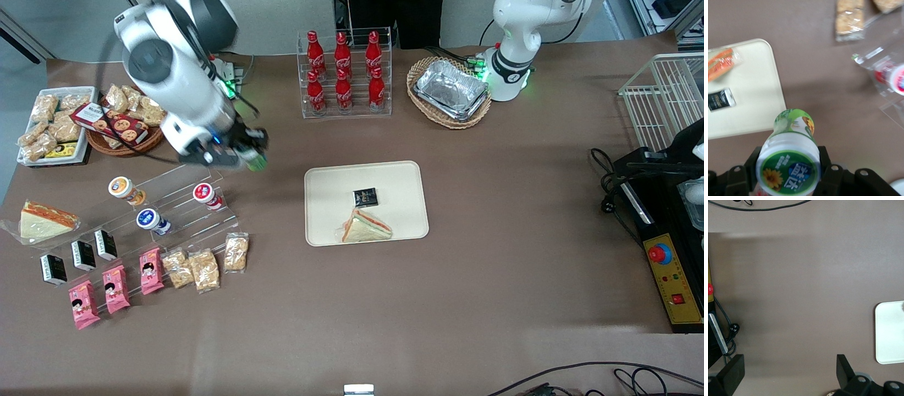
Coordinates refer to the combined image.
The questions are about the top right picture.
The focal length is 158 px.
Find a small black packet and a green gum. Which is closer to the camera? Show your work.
Small black packet: pixel (719, 99), depth ≈ 47.2 cm
Green gum: pixel (791, 154), depth ≈ 11.9 cm
Comparison: 11.9 < 47.2
Closer to the camera: green gum
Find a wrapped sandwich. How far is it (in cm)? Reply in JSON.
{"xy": [713, 64], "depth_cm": 39.4}
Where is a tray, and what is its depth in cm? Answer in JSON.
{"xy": [751, 102], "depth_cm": 48.2}
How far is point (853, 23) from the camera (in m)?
0.364
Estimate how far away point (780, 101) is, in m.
0.475
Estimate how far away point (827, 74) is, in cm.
44.8
